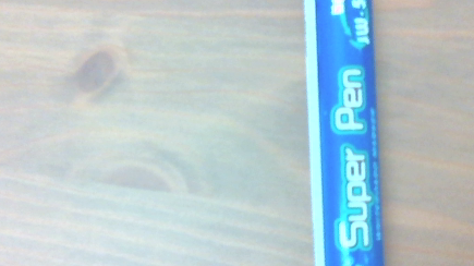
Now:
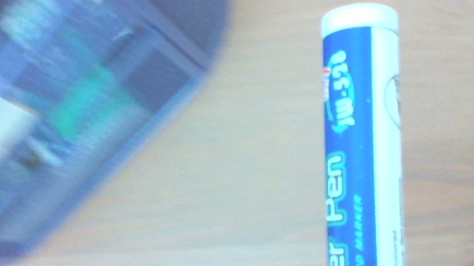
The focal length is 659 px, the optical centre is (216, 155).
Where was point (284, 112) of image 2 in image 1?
out of view
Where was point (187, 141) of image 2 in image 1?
out of view
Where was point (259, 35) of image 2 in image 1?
out of view
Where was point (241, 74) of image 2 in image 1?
out of view
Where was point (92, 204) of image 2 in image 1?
out of view
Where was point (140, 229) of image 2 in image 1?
out of view
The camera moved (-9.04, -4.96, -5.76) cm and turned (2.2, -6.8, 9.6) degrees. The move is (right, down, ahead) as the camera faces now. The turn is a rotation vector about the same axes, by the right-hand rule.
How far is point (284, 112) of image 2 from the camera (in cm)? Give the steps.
Same point in image 1: out of view, so can't triangulate
Depth ≈ 25.9 cm
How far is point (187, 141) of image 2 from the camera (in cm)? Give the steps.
Same point in image 1: out of view, so can't triangulate
Depth ≈ 26.8 cm
